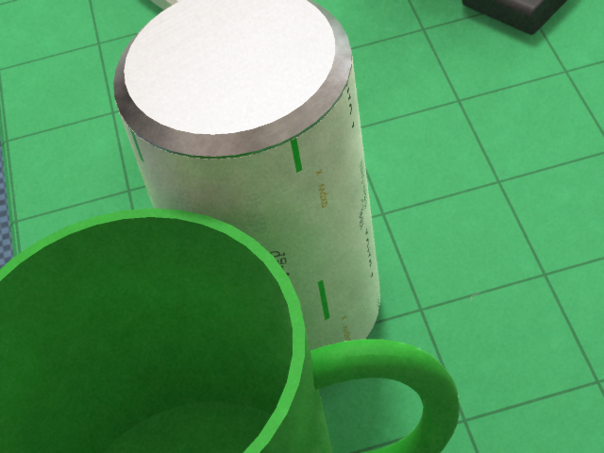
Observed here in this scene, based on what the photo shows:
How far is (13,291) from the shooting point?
0.29 m

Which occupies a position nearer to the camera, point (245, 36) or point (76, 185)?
point (245, 36)

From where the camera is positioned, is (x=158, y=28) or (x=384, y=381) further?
(x=384, y=381)

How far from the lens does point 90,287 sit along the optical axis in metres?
0.32

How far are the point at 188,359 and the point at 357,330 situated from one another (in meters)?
0.06

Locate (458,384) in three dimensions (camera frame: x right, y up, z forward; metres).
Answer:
(0.052, -0.052, 0.371)

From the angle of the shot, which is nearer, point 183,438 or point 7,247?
point 183,438

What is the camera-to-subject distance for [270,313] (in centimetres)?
30.6

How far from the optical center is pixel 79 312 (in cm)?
32.0

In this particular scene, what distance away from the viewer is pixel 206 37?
1.014 ft

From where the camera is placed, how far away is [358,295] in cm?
35.9

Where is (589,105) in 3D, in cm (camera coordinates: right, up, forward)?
(11.3, 4.8, 44.1)

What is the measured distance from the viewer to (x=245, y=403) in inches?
14.57

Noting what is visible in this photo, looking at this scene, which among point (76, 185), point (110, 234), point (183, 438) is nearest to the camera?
point (110, 234)

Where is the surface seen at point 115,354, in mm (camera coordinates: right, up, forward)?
(-57, -39, 341)

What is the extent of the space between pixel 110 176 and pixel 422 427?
0.19 meters

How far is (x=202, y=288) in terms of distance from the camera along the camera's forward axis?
0.32 m

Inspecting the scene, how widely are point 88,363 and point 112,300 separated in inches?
1.02

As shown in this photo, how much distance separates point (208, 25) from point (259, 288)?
0.247 feet

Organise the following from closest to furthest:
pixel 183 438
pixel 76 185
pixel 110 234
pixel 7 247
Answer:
pixel 110 234 → pixel 183 438 → pixel 76 185 → pixel 7 247

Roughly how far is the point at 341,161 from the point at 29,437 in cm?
11.9

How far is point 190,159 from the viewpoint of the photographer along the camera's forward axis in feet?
0.95
